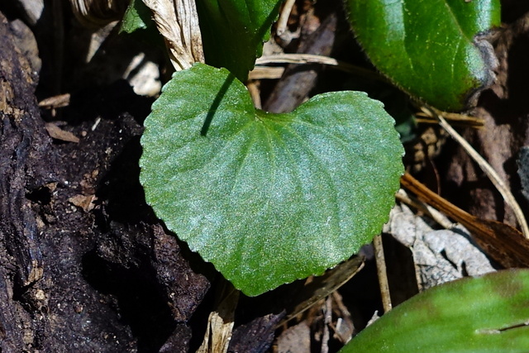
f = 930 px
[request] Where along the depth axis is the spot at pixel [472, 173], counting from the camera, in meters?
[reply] 0.197 m
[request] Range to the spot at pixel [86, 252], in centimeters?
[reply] 16.7 cm
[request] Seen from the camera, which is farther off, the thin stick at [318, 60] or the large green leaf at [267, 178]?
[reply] the thin stick
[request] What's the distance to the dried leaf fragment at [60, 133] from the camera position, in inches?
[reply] 7.0 in
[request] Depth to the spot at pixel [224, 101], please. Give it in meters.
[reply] 0.161 m
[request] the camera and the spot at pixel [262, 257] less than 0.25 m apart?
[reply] yes
